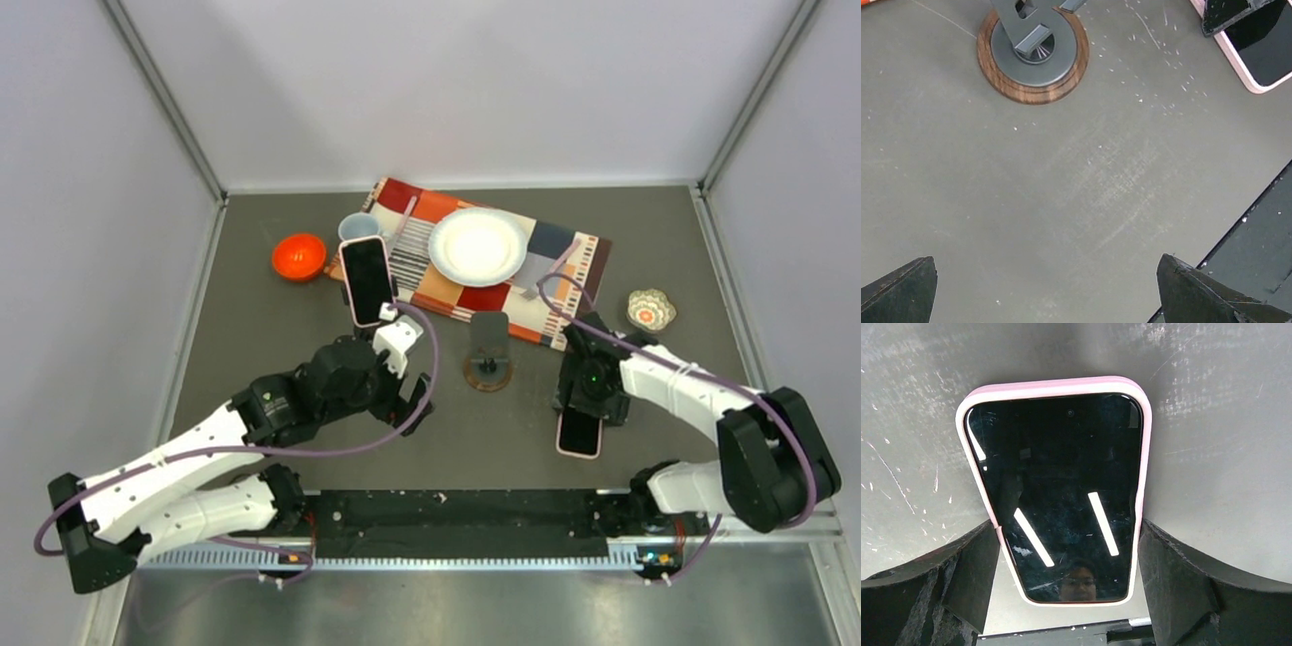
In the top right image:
- Is the phone at 1262,32 on the gripper's right or left side?
- Right, no doubt.
- What distance separates the phone at 1262,32 from the camera, in mm? No need to be exact.
- The phone at 1262,32 sits about 341 mm away.
